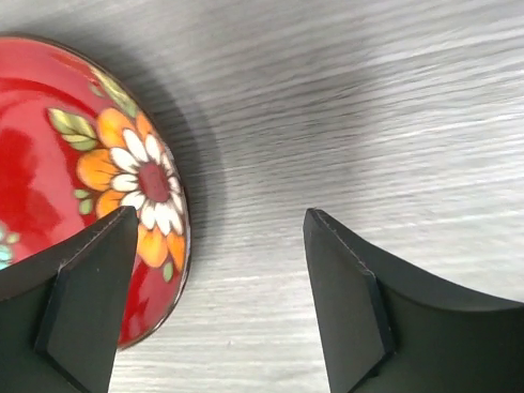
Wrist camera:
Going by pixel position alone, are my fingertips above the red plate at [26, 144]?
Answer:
no
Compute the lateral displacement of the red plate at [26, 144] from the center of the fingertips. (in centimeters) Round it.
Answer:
9 centimeters left
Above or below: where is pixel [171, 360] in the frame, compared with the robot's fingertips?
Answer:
below
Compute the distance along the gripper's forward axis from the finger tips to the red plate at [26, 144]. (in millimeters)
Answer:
50 millimeters
